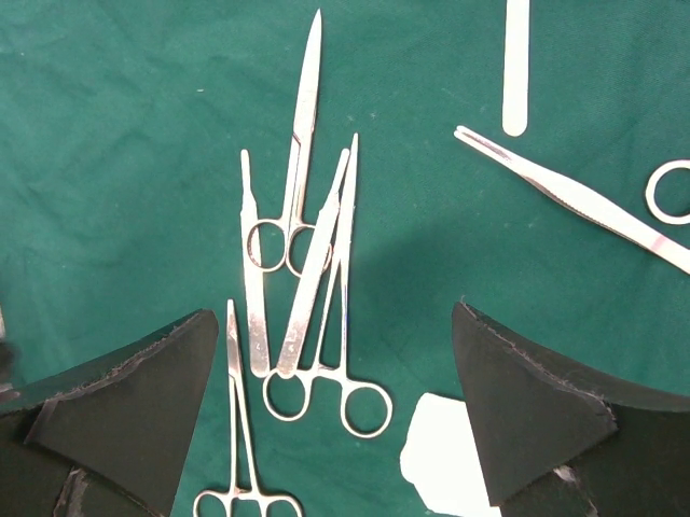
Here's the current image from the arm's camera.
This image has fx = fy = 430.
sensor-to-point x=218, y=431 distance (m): 0.245
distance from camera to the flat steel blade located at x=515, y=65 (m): 0.199
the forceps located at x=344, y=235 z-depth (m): 0.221
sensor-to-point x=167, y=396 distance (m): 0.109
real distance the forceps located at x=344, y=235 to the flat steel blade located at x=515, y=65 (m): 0.115
